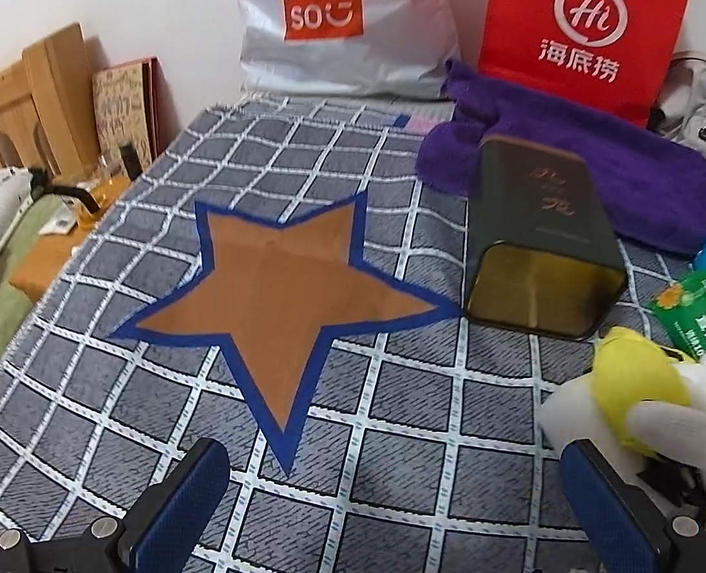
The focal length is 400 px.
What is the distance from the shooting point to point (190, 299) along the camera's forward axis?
8.80 inches

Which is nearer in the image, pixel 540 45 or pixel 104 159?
pixel 540 45

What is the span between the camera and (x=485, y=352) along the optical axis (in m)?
0.201

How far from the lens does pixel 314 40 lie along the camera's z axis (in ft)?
1.145

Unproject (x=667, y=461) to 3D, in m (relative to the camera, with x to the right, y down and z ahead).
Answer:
(0.130, 0.070, 0.114)

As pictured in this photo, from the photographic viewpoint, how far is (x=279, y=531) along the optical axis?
0.141 metres

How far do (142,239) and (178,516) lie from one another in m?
0.228

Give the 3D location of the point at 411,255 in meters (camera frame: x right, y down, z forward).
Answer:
(0.036, -0.020, 0.246)

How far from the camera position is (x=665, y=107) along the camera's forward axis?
0.354 meters

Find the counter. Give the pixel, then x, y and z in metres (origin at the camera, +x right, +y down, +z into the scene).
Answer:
(390, 436), at (0.016, 0.067, 0.169)

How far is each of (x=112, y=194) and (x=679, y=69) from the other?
709 mm

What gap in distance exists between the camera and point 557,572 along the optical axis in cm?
12.2

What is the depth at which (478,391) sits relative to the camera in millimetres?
185

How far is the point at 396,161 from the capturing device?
32.0 centimetres

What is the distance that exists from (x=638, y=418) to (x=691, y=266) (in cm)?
25.4

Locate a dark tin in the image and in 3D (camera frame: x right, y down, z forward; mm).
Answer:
(544, 240), at (89, -23, 171)

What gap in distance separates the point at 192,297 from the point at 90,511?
0.444ft

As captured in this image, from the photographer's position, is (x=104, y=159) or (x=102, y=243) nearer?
(x=102, y=243)

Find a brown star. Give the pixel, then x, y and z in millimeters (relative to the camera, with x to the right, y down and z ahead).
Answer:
(280, 285), at (-42, -1, 230)

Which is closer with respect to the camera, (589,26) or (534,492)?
(534,492)

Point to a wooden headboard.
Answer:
[9, 114]
